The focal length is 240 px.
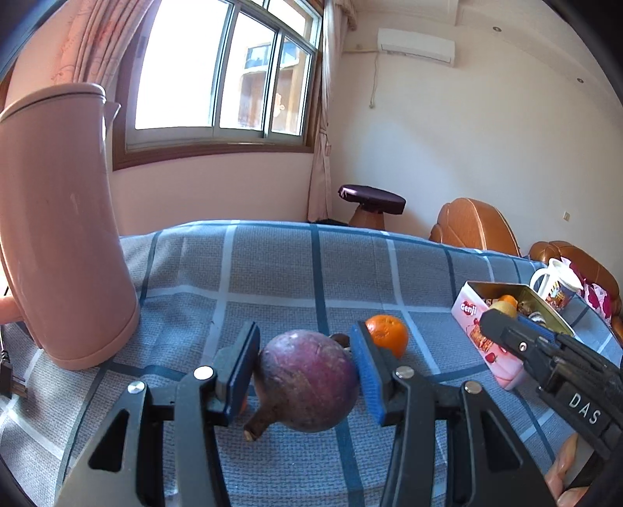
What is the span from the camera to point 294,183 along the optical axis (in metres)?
2.004

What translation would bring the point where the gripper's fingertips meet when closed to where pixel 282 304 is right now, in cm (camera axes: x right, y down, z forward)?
(-2.3, 0.5, 11.8)

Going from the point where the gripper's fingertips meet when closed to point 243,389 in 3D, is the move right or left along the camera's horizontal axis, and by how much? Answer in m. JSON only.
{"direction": "left", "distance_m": 0.024}

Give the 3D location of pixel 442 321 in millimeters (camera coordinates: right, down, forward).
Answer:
(177, 70, 264)

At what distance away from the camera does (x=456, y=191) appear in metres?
1.984

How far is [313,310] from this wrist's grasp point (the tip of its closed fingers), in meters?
0.119

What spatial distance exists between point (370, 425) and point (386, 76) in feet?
8.950

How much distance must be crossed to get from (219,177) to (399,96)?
1.970 m

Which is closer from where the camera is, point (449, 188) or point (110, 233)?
point (110, 233)

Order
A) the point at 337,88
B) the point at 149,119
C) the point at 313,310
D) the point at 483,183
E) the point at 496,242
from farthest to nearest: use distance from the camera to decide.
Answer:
1. the point at 337,88
2. the point at 483,183
3. the point at 496,242
4. the point at 149,119
5. the point at 313,310

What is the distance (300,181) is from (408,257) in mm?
1950

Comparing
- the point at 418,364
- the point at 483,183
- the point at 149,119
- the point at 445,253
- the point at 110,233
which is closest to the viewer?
the point at 110,233

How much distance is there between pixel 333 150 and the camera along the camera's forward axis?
2318 mm

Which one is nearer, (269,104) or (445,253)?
(445,253)

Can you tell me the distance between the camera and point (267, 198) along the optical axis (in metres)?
1.723

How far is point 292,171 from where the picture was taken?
1.916 meters

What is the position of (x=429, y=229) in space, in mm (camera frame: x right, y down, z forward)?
(1330, -402, 2276)

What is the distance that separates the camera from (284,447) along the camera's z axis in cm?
12.5

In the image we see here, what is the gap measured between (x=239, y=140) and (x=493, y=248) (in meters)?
1.583

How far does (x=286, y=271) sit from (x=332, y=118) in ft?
8.148

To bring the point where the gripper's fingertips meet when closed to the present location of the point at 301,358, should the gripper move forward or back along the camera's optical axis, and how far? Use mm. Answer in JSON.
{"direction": "back", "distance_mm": 38}

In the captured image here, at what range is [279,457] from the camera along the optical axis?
118 millimetres

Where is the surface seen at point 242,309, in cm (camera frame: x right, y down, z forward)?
(-6.4, 4.4, 23.6)

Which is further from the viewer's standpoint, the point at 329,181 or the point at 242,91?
the point at 329,181

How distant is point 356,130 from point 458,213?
1384mm

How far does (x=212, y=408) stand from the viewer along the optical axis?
0.063 meters

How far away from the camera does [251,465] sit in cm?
10.9
